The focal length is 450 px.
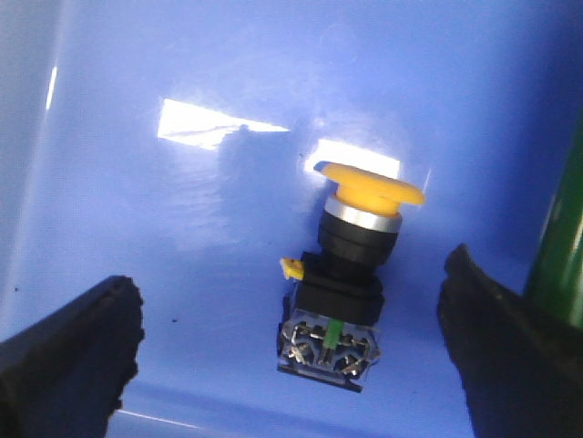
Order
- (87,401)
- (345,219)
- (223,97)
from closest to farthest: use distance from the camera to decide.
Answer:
1. (87,401)
2. (345,219)
3. (223,97)

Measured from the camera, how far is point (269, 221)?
0.180 m

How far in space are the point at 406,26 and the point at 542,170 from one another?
76 millimetres

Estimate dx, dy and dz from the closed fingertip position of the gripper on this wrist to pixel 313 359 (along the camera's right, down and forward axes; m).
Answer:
(0.008, 0.024, 0.046)

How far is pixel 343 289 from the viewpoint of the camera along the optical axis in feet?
0.523

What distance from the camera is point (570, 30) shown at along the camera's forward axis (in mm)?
170

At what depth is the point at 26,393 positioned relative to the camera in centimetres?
6.9

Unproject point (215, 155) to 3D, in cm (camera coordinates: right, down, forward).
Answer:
(-3.0, -1.8, 17.7)

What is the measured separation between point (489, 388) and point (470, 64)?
0.398 ft

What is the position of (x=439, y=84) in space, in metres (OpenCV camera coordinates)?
(0.056, -0.044, 0.172)

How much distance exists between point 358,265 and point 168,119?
0.091 meters

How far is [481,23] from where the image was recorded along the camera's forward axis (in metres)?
0.170

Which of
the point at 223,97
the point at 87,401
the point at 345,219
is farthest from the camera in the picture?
the point at 223,97

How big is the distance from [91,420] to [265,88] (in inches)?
4.87

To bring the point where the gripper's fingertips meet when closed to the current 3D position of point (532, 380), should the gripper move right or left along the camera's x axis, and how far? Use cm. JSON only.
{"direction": "right", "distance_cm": 4.3}

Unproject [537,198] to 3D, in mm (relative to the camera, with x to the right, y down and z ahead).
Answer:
(97, -1, 178)

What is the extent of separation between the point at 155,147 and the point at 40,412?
11.8 centimetres

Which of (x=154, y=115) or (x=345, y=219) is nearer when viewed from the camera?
(x=345, y=219)

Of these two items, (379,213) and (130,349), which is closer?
(130,349)

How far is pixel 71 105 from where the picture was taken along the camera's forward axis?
17.4 cm

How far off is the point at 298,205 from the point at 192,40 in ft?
0.245

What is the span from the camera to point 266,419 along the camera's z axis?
19.2 centimetres

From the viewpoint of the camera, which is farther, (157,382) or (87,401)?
(157,382)

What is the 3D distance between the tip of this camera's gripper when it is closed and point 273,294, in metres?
0.068

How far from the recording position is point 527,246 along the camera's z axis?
18.1 centimetres

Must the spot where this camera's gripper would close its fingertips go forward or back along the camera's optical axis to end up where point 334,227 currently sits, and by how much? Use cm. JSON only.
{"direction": "forward", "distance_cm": 4.0}

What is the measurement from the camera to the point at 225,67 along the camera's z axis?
172mm
